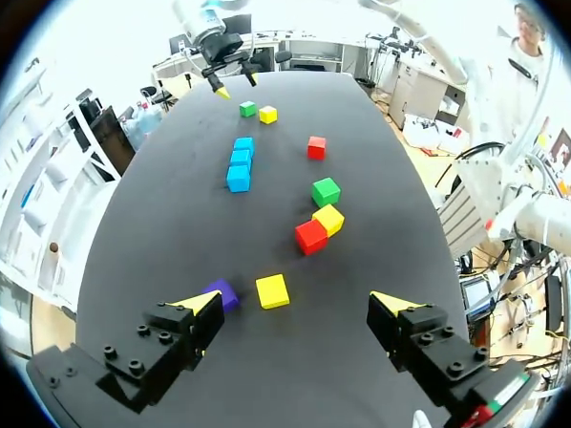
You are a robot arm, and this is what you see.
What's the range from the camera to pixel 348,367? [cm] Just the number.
17.3

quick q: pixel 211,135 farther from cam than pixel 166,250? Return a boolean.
true

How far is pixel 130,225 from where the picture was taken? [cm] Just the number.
29.4

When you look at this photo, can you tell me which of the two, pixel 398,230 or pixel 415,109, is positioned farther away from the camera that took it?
pixel 415,109

